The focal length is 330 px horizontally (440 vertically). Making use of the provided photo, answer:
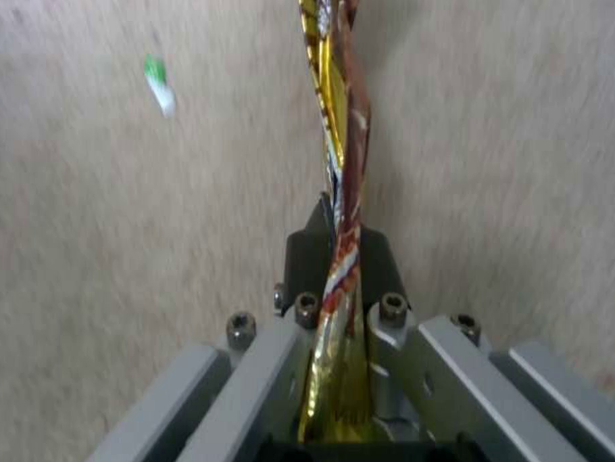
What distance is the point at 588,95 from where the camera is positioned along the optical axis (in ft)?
0.432

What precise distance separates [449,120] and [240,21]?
98 mm

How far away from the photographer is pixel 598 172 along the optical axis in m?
0.130

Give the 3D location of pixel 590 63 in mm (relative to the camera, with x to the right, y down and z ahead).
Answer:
(116, -51, 134)

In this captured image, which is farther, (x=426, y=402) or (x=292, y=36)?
(x=292, y=36)

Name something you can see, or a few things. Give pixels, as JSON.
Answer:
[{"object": "twisted wrapper", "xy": [343, 192]}]

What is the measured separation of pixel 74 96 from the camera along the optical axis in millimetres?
164

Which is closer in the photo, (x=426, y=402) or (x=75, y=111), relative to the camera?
(x=426, y=402)

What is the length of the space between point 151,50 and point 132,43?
0.44 inches

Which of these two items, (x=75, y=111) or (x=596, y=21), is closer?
(x=596, y=21)

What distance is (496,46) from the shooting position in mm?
138

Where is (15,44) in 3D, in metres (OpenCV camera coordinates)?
(-0.140, -0.067, 0.156)

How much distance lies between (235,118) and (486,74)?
0.111 m

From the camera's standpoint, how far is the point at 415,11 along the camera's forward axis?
0.475 ft

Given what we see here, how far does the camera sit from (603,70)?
13.2cm

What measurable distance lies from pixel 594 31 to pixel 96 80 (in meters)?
0.225

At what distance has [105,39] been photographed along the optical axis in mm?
154

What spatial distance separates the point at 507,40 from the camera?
0.138m
